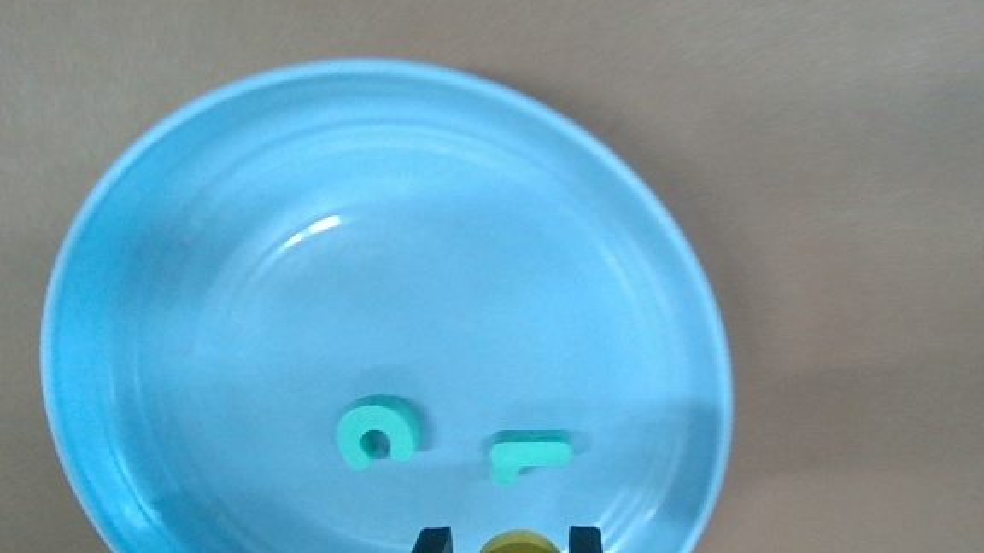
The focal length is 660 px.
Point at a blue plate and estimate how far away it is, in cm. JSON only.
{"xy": [378, 226], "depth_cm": 19.5}
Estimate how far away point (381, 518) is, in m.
0.223
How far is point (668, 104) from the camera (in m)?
0.186
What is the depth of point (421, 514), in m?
0.223
